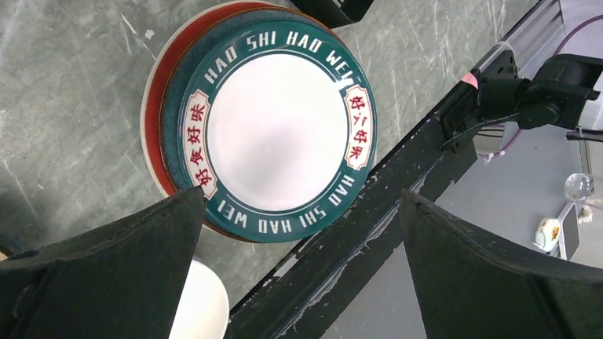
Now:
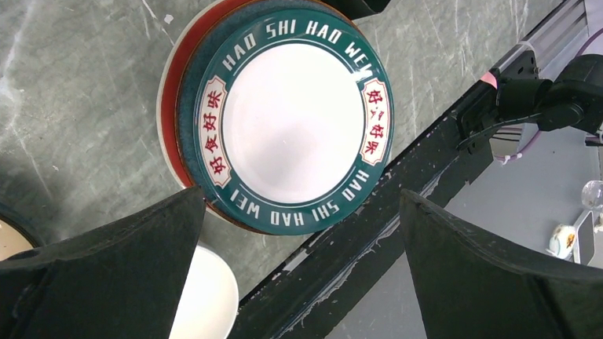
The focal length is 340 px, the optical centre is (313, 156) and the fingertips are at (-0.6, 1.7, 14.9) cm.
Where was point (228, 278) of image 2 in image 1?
[217, 287]
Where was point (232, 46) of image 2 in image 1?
[213, 60]
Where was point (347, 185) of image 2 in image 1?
[333, 190]
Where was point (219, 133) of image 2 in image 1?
[204, 146]
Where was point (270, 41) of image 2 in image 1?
[251, 53]
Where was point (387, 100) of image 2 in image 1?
[369, 106]
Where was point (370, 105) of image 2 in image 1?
[353, 111]
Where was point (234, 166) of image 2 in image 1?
[220, 177]
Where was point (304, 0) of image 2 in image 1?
[283, 11]
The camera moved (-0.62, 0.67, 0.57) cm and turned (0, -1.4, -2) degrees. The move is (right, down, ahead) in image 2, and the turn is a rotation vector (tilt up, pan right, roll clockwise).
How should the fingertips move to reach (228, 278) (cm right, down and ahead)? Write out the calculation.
Same point in image 1: (217, 287)
Lens distortion: small
Without the rotation = (217, 287) rotated by (0, 1.4, 2) degrees = (221, 283)
Disparity in x = 221 - 228 = -7 px, too small to triangulate
Depth ≈ 26.5 cm
Right of the camera = (x - centre x) * depth / focal length = (228 - 313) * 26.5 / 340 = -6.6 cm
Down from the camera = (y - centre y) * depth / focal length = (278 - 156) * 26.5 / 340 = 9.5 cm
Offset = (right, down, depth) - fingertips = (-6.6, 9.5, 26.5) - (-0.6, 1.7, 14.9) = (-6.0, 7.8, 11.6) cm
Between the fingers? no
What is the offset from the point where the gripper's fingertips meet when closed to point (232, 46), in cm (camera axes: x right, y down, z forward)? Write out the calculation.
Same point in image 1: (213, 60)
Lens distortion: small
Without the rotation = (213, 60) rotated by (0, 1.4, 2) degrees = (225, 57)
Disparity in y = 57 - 46 = 11 px
Pixels from centre = 57 - 156 = -99 px
Depth = (focal length * move down - pixels from centre * move ahead) / disparity = (340 * 0.67 - (-99) * 0.57) / 11 = (227.8 - (-56.43)) / 11 = 284.23 / 11 = 25.8 cm
Right of the camera = (x - centre x) * depth / focal length = (232 - 313) * 25.8 / 340 = -6.1 cm
Down from the camera = (y - centre y) * depth / focal length = (46 - 156) * 25.8 / 340 = -8.3 cm
Offset = (right, down, depth) - fingertips = (-6.1, -8.3, 25.8) - (-0.6, 1.7, 14.9) = (-5.5, -10.0, 10.9) cm
Between the fingers? no
